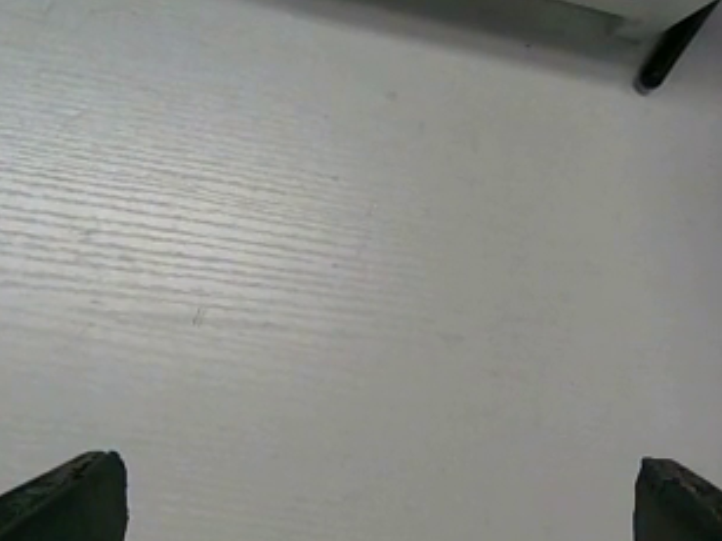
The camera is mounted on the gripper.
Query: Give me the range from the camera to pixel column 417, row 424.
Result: 37.0 centimetres, roughly.
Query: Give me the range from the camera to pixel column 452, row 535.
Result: 36.8 centimetres, roughly.
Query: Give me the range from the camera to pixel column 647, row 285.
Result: 41.8 centimetres, roughly.
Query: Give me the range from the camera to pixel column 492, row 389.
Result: 38.4 centimetres, roughly.
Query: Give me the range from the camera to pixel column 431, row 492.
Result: 36.8 centimetres, roughly.
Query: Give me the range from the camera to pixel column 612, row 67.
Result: 42.8 centimetres, roughly.
